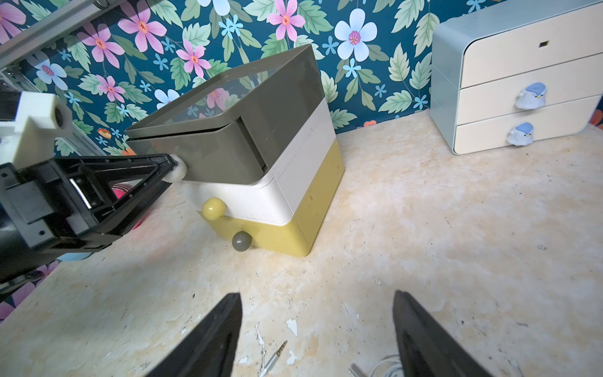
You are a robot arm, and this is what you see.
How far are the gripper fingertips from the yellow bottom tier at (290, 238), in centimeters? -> Distance is 19.4 cm.
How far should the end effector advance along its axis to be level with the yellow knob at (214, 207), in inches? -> 6.7 in in the pointing direction.
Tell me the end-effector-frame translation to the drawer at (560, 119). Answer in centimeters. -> In the end effector's own frame, reaching the drawer at (560, 119) takes a move of 35.9 cm right, 2.9 cm up and 25.3 cm forward.
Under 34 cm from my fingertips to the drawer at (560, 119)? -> No.
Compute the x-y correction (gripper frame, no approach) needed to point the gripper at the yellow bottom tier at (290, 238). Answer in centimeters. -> You'd move 3.0 cm left and 10.2 cm down.
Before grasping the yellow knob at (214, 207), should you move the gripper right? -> No.
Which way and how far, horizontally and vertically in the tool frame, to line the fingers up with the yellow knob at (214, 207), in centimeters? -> Move the gripper 12.8 cm left and 6.0 cm down.
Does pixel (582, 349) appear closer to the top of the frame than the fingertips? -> No.
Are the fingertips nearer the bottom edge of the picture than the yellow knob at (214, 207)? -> Yes.
